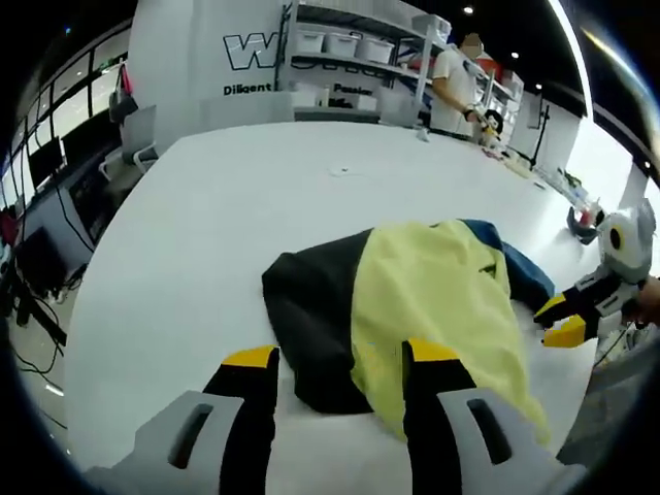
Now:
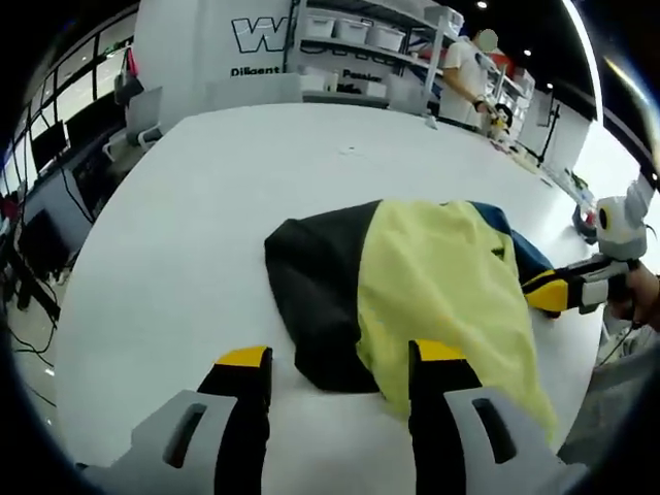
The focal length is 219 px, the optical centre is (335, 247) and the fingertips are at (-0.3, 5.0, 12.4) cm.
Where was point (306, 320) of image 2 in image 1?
[303, 351]
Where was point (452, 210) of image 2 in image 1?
[443, 231]
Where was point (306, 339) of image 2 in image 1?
[304, 368]
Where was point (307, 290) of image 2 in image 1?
[303, 321]
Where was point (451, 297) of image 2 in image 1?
[441, 322]
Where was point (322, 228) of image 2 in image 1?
[317, 260]
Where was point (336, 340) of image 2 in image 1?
[332, 369]
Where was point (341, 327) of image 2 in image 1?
[336, 357]
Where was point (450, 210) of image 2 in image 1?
[441, 231]
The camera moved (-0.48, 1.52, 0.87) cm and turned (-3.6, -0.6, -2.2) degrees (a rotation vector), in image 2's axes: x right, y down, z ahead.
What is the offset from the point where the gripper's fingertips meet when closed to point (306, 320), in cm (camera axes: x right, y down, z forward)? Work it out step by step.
Match in image 1: (303, 351)
Lens distortion: too large to triangulate
Depth ≈ 13.9 cm
Right of the camera ≈ -1.9 cm
Down from the camera ≈ 4.9 cm
Offset = (right, down, depth) - fingertips = (-1.9, 4.9, 13.9) - (-0.3, 5.0, 12.4) = (-1.6, -0.1, 1.5) cm
Between the fingers? maybe
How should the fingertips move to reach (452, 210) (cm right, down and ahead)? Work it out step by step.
Match in image 1: (443, 231)
Lens distortion: too large to triangulate
Depth ≈ 24.9 cm
Right of the camera ≈ 15.0 cm
Down from the camera ≈ -4.7 cm
Offset = (right, down, depth) - fingertips = (15.0, -4.7, 24.9) - (-0.3, 5.0, 12.4) = (15.3, -9.7, 12.5) cm
Between the fingers? no
